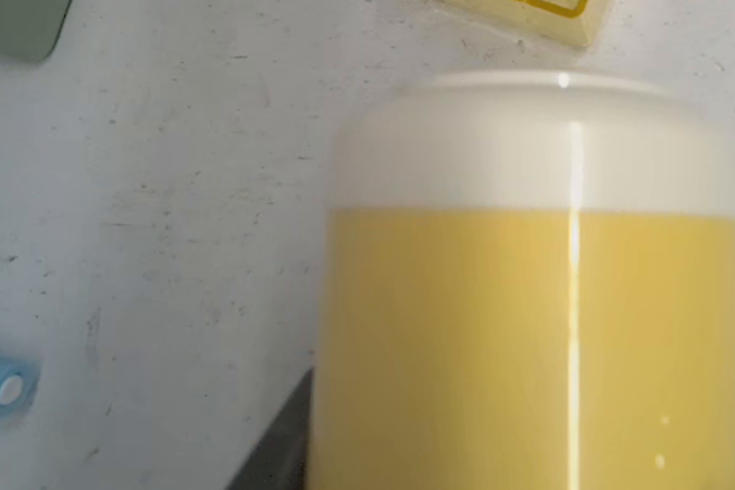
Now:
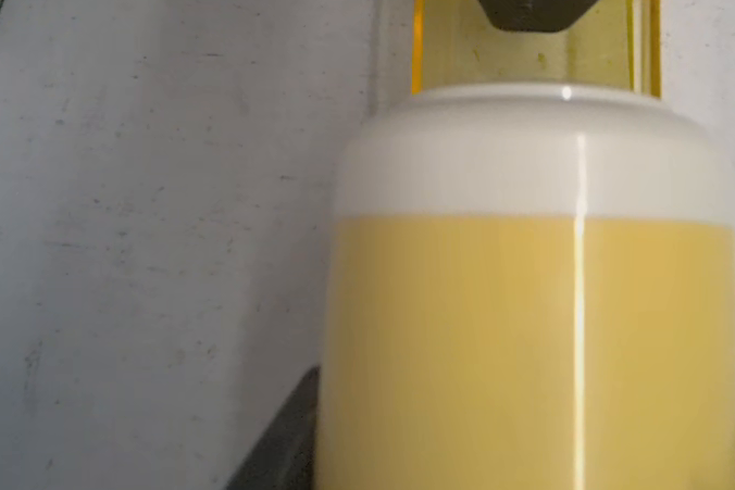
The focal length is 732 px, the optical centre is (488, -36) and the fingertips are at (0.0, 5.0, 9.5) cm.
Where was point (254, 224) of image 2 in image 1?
[277, 199]
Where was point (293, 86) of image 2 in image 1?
[308, 79]
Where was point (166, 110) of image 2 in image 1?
[201, 106]
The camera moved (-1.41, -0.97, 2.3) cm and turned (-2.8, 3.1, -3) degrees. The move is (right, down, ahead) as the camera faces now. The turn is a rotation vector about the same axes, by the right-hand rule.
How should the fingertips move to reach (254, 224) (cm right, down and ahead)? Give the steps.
Same point in image 1: (277, 199)
Lens distortion: small
Corrected for the turn = (277, 199) rotated by (2.8, -3.1, 3) degrees = (225, 152)
Parallax in y = 152 − 224 = -72 px
Pixels from centre = 152 − (-36) = 188 px
Depth = (focal length × move down − pixels from centre × move ahead) ÷ parallax = (732 × (-0.97) − 188 × 2.3) ÷ (-72) = (-710.04 − 432.4) ÷ (-72) = -1142.44 ÷ (-72) = 15.9 cm
Right of the camera ≈ -5.1 cm
Down from the camera ≈ 5.3 cm
From the fingertips = (right, down, depth) − fingertips = (-5.1, 5.3, 15.9) − (0.0, 5.0, 9.5) = (-5.1, 0.3, 6.4) cm
Between the fingers? no
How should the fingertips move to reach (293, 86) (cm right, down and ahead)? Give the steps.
Same point in image 1: (308, 79)
Lens distortion: small
Corrected for the turn = (308, 79) rotated by (2.8, -3.1, 3) degrees = (262, 33)
Parallax in y = 33 − 86 = -53 px
Pixels from centre = 33 − (-36) = 69 px
Depth = (focal length × move down − pixels from centre × move ahead) ÷ parallax = (732 × (-0.97) − 69 × 2.3) ÷ (-53) = (-710.04 − 158.7) ÷ (-53) = -868.74 ÷ (-53) = 16.4 cm
Right of the camera = (x − centre x) × depth ÷ focal length = (293 − 488) × 16.4 ÷ 732 = -4.4 cm
Down from the camera = (y − centre y) × depth ÷ focal length = (86 − (-36)) × 16.4 ÷ 732 = 2.7 cm
From the fingertips = (right, down, depth) − fingertips = (-4.4, 2.7, 16.4) − (0.0, 5.0, 9.5) = (-4.4, -2.3, 6.9) cm
Between the fingers? no
